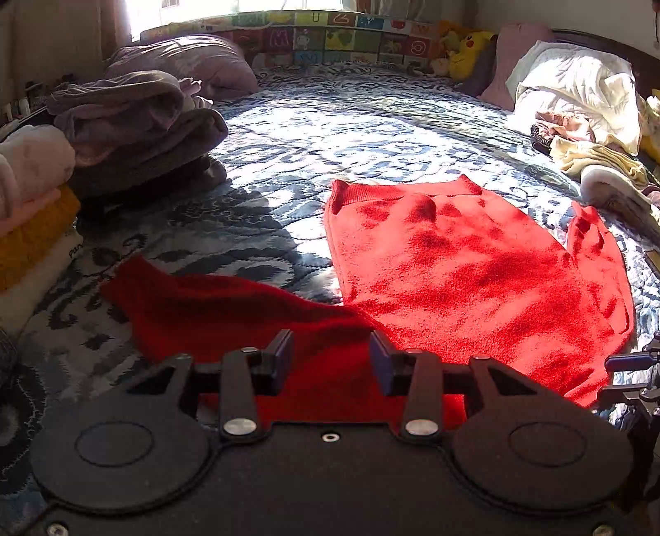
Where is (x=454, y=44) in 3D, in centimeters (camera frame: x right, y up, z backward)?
(76.6, 138.9, -144.5)

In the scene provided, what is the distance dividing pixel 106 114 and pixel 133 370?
296 mm

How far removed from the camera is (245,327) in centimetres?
23.5

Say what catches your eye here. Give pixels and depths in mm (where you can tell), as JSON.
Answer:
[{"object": "blue patterned quilt", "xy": [363, 124], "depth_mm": 713}, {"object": "white duvet", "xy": [578, 91]}, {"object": "red knit sweater", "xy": [466, 268], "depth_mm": 293}]

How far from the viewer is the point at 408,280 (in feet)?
0.917

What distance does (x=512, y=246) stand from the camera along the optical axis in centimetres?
33.3

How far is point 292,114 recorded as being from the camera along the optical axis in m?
0.785

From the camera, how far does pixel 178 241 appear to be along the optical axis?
0.330 metres

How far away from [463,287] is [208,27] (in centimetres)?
172.1

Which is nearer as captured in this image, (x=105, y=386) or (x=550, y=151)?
(x=105, y=386)

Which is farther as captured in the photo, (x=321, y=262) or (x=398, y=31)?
(x=398, y=31)

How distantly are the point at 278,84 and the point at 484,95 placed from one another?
3.382ft

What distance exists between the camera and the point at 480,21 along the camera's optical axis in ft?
4.335

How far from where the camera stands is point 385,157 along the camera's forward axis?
532mm

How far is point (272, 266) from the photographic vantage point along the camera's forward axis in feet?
0.991

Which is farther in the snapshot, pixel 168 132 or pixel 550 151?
pixel 550 151

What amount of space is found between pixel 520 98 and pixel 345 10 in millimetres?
1183

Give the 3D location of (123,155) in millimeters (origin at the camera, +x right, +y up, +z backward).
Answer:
(-268, 142, -310)
